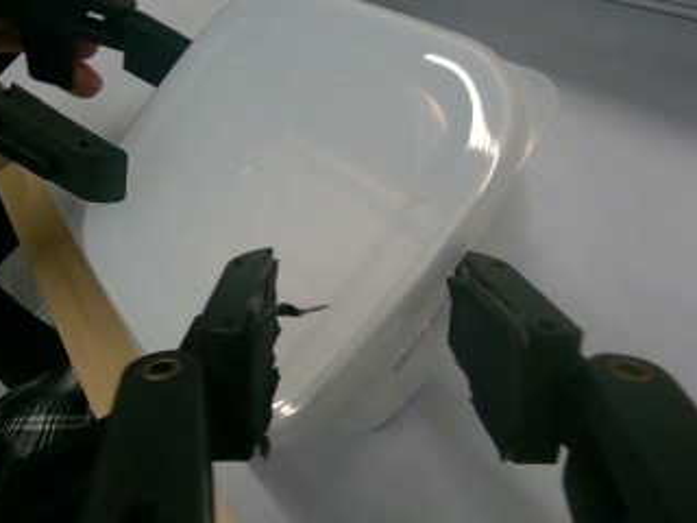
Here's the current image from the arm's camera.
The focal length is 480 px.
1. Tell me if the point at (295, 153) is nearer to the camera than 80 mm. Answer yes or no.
no
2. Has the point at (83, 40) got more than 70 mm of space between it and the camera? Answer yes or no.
yes
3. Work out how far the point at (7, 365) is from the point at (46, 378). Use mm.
about 146 mm
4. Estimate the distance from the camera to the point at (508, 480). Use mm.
about 140 mm
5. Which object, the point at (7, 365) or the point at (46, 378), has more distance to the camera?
the point at (7, 365)
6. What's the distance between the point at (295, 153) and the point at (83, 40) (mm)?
about 116 mm
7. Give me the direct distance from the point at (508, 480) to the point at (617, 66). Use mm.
about 153 mm
